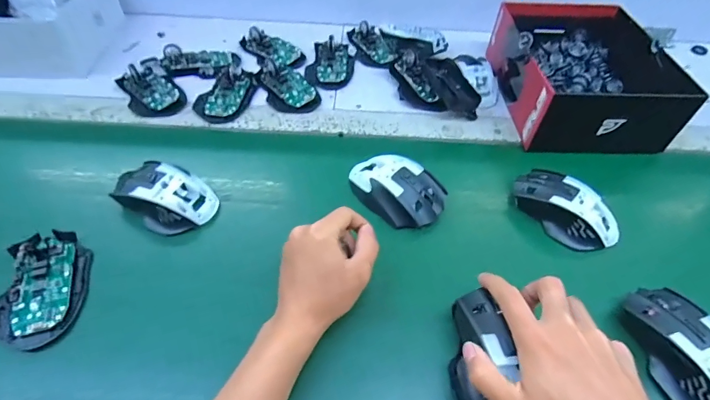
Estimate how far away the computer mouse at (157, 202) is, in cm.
43.0
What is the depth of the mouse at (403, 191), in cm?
44.6
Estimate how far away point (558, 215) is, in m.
0.416
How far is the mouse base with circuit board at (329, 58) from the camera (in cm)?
61.0
